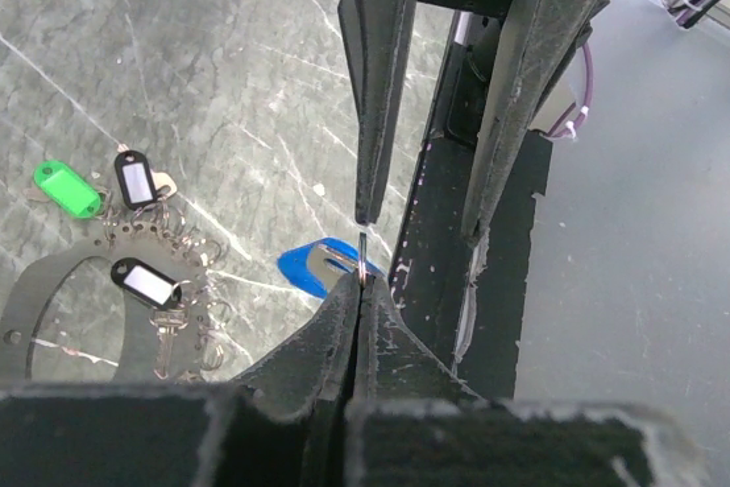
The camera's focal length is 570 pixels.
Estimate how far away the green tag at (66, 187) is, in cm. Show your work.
True size ≈ 5.0 cm
Edges: (39, 165), (96, 213)
Apparent size = sqrt((96 - 39)^2 + (213 - 165)^2) = 75 px
Depth = focal length * true size / apparent size = 570 * 5.0 / 75 = 38.0 cm
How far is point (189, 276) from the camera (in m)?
0.391
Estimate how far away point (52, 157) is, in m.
0.389
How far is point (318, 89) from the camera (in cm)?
49.3
